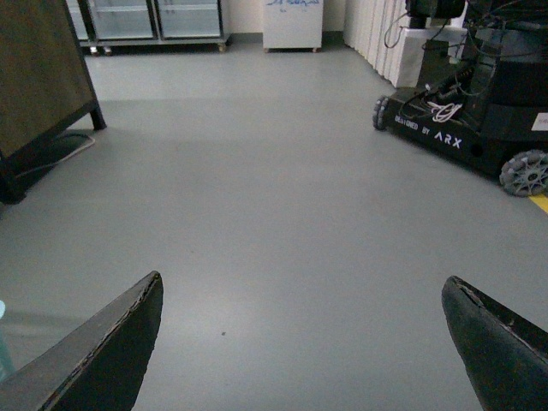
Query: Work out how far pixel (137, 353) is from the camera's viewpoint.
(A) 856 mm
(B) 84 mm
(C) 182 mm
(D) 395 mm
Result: (B)
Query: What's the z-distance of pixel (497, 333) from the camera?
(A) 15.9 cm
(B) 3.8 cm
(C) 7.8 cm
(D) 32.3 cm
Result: (C)
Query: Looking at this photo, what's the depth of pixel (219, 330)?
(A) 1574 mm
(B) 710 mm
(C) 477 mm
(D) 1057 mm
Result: (B)
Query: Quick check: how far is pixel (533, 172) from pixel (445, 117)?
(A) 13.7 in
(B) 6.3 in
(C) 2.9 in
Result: (A)
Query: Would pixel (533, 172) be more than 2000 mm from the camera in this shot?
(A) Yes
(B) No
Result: (B)
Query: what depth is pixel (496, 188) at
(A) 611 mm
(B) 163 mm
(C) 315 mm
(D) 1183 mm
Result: (D)
